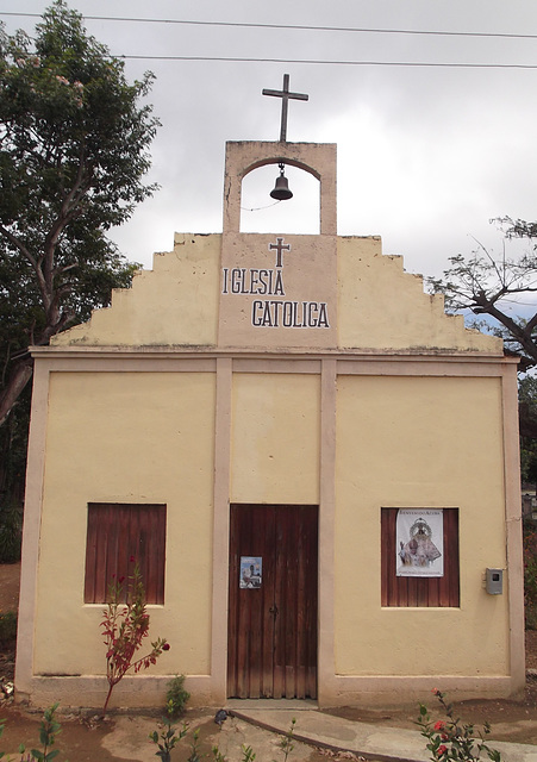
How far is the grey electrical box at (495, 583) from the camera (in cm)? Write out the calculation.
Edges: (494, 568), (494, 595)
Real span ~ 32.0 cm
Span in the image = 595 - 568 = 27 px
Focal length ~ 580 px
Depth = focal length * real span / span in the image = 580 * 32.0 / 27 = 687.4 cm
